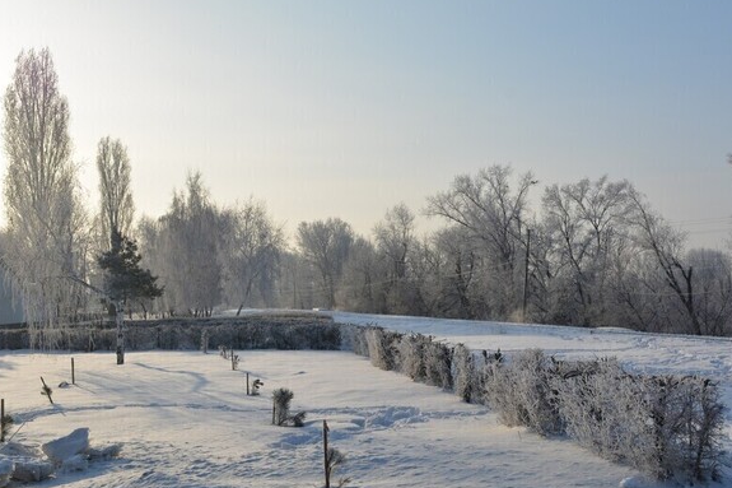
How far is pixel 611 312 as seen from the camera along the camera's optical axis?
5146 cm

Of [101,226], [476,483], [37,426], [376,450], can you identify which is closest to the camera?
[476,483]

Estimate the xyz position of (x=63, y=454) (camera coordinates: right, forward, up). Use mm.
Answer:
(-4103, 10476, -2847)

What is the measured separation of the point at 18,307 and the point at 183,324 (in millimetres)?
16982

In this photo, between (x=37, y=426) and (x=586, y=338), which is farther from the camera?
(x=586, y=338)

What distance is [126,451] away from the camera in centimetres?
1134

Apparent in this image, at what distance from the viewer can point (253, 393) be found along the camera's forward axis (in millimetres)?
18565

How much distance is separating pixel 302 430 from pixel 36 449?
4.10 metres

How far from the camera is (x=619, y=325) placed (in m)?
50.5

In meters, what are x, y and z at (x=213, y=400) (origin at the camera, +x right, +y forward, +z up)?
(-3.49, 17.60, -3.58)

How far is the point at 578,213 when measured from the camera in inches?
2320

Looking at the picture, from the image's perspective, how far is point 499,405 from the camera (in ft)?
42.2

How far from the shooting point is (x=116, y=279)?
1262 inches

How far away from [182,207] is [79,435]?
43364mm

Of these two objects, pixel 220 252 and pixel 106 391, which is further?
pixel 220 252

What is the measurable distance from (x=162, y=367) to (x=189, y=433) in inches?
616

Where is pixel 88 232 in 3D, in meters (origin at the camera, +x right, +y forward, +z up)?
(-11.06, 30.86, 0.45)

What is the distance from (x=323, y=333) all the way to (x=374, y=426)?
75.4 ft

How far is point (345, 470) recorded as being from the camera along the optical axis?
380 inches

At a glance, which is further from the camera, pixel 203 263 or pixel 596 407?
pixel 203 263

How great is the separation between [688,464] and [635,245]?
148 feet

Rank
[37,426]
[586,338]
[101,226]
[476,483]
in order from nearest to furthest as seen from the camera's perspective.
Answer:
[476,483], [37,426], [586,338], [101,226]

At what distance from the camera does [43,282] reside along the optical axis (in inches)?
1055
